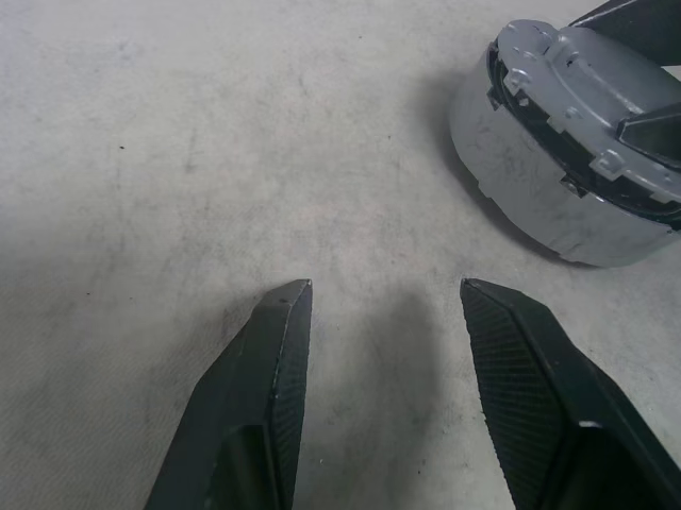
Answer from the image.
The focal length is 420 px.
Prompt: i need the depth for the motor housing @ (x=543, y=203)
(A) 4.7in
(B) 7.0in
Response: (A) 4.7in

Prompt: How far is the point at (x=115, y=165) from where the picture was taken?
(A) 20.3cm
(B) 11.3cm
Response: (B) 11.3cm

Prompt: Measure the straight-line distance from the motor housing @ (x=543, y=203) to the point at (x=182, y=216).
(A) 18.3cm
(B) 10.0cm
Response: (B) 10.0cm

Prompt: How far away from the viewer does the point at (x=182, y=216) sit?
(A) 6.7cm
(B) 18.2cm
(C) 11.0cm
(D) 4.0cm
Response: (C) 11.0cm

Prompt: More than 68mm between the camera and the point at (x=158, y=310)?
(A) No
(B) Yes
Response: (B) Yes

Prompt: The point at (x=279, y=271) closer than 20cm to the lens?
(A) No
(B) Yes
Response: (B) Yes

